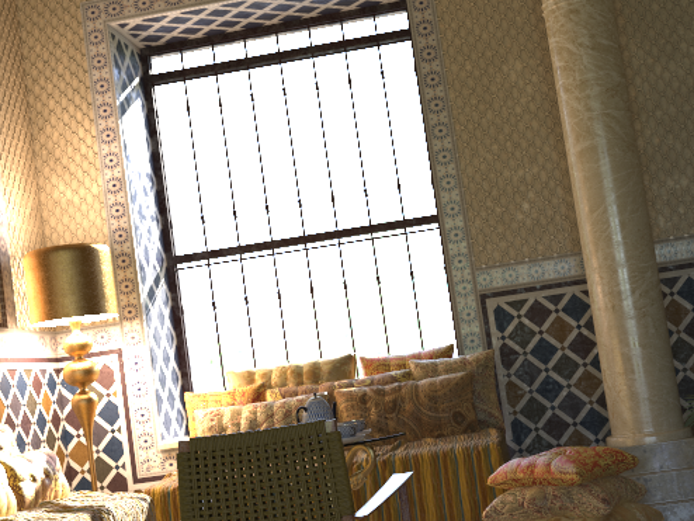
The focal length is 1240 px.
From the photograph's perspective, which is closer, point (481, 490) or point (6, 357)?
point (481, 490)

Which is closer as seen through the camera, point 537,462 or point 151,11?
point 537,462

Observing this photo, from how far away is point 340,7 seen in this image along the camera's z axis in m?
12.2

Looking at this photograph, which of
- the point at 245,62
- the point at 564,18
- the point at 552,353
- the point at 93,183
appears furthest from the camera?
the point at 245,62

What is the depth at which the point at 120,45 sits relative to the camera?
12.0 metres

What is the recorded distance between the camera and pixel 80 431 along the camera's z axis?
11389 mm

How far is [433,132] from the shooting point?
1109 centimetres

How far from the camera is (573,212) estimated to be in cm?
1084

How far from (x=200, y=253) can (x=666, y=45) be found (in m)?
4.85

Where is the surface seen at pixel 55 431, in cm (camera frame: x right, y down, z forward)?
(-261, 153, 1116)

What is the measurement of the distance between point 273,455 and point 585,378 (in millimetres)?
6580

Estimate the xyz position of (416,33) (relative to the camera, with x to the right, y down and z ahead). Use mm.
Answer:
(626, -2049, 11188)

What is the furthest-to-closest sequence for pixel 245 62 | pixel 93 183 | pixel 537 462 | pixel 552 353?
pixel 245 62 > pixel 93 183 > pixel 552 353 > pixel 537 462

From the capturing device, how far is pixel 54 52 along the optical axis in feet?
38.4

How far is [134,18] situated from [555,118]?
4.02 meters

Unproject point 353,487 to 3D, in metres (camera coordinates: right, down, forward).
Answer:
(0.04, 1.39, 7.62)

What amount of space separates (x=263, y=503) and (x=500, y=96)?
7034mm

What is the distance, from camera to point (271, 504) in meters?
4.57

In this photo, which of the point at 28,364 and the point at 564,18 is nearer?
the point at 564,18

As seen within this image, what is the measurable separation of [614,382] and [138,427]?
430cm

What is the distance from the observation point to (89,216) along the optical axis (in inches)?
455

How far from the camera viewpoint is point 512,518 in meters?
8.50

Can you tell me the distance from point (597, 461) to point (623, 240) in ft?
6.91
